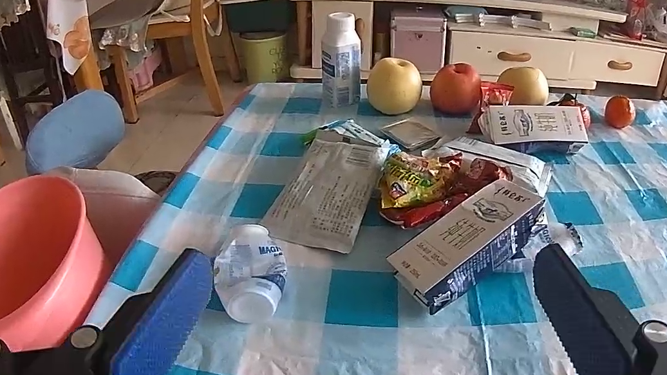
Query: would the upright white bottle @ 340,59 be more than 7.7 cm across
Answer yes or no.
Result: no
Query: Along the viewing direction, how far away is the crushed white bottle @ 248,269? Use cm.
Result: 29.8 cm
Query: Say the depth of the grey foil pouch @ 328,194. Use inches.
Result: 14.9 in
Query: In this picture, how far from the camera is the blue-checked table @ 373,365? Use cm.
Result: 24.6 cm
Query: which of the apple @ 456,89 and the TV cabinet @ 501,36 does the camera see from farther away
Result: the TV cabinet
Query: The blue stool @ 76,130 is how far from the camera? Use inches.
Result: 22.6 in
